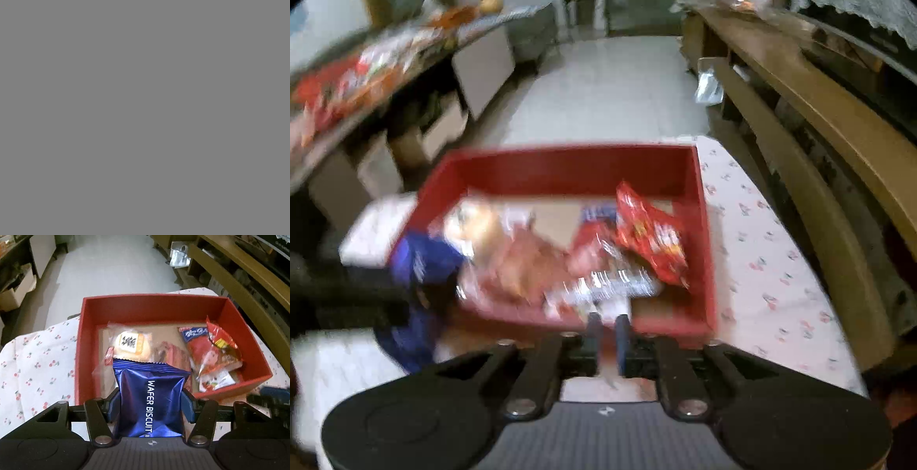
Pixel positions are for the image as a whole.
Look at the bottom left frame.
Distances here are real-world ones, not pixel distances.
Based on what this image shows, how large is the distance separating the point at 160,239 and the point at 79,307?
874mm

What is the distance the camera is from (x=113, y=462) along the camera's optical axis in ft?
0.15

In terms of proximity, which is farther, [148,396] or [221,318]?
[221,318]

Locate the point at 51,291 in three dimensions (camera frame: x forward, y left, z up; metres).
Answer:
(0.823, 0.569, 0.369)

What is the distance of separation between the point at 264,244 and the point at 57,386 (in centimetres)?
99.7

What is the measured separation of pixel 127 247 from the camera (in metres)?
1.30

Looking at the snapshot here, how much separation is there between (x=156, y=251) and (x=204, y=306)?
1263 mm

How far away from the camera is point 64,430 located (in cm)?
6.2

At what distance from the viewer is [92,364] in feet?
0.81

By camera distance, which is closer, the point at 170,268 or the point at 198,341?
the point at 198,341

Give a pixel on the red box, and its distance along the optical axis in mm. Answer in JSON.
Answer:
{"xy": [153, 308], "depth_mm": 294}

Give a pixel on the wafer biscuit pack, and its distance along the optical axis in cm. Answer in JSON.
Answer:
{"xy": [150, 399], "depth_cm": 14.4}

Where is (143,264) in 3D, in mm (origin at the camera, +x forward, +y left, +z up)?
(1076, 20, 645)

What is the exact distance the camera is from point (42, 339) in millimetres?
272

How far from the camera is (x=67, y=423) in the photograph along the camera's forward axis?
7.2cm

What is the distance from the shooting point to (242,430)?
0.190 ft

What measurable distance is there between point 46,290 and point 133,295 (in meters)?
0.88

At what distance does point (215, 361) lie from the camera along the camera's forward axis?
23.7 cm

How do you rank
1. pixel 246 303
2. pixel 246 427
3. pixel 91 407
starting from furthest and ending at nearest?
pixel 246 303 > pixel 91 407 > pixel 246 427
